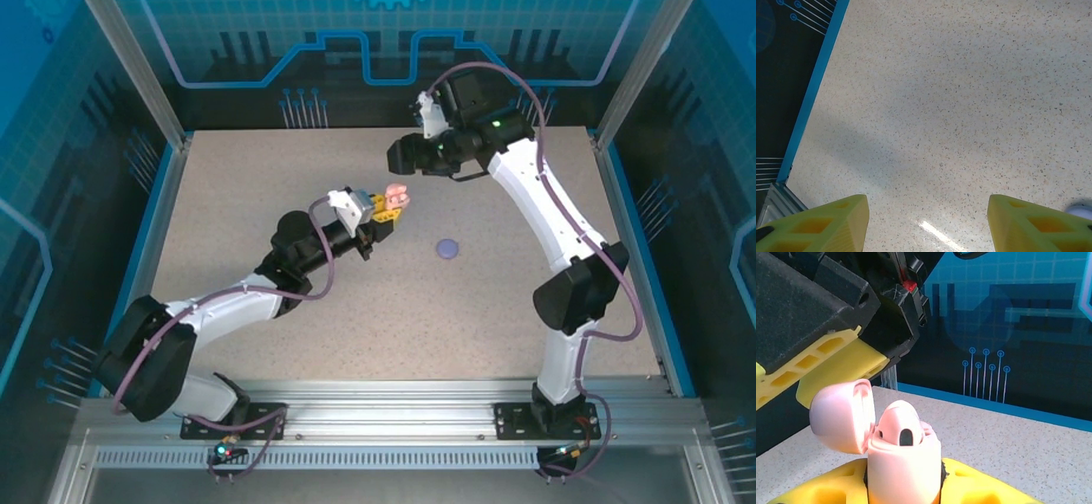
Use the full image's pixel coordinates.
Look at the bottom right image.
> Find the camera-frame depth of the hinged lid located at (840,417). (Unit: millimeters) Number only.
74
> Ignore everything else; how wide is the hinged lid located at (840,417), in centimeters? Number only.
2.0
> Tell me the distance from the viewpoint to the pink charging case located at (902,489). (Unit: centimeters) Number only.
7.0
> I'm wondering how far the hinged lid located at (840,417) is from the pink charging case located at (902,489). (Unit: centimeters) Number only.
2.5
